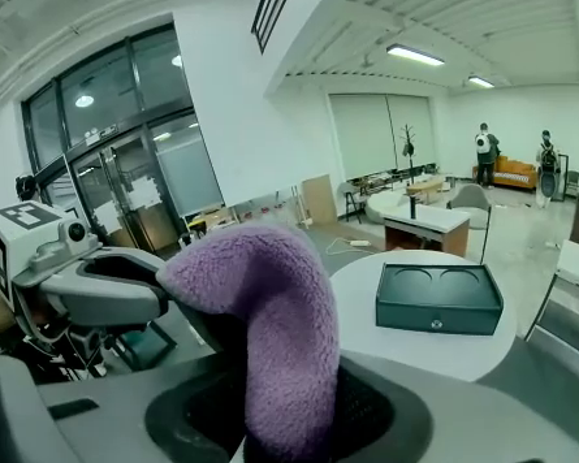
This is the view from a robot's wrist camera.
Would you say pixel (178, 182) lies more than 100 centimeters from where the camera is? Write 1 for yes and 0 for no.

1

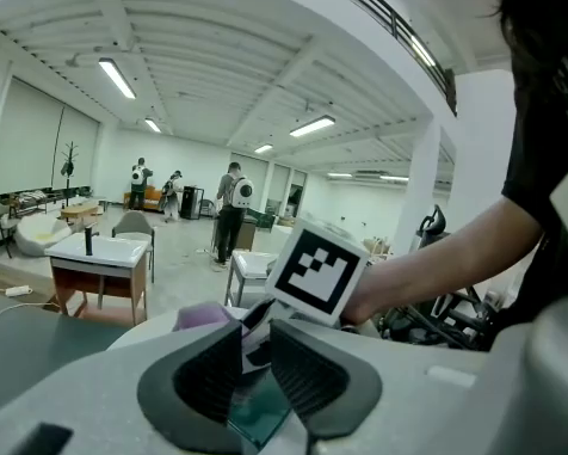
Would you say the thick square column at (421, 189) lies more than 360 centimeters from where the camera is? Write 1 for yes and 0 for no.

0

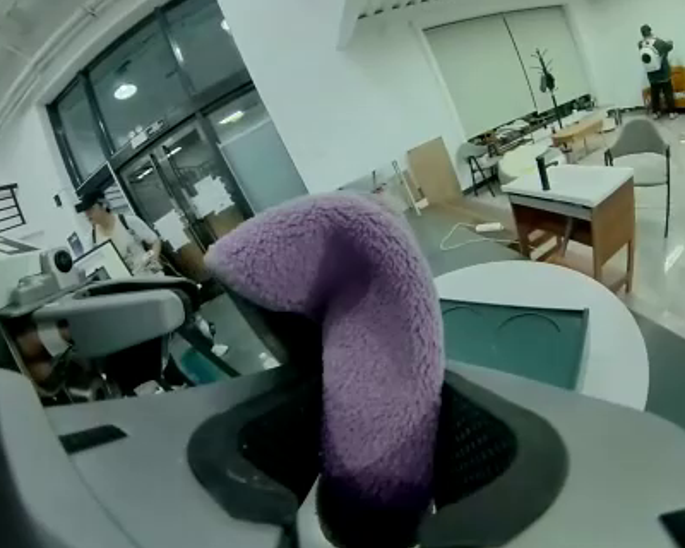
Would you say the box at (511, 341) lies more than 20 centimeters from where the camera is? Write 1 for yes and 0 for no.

1

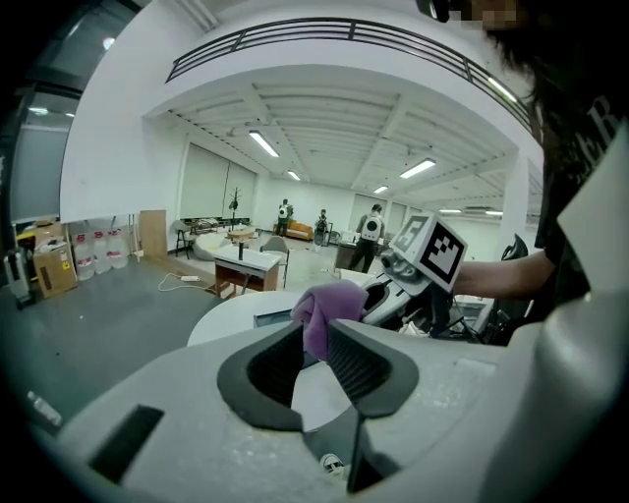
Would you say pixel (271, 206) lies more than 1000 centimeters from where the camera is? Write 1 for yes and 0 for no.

0

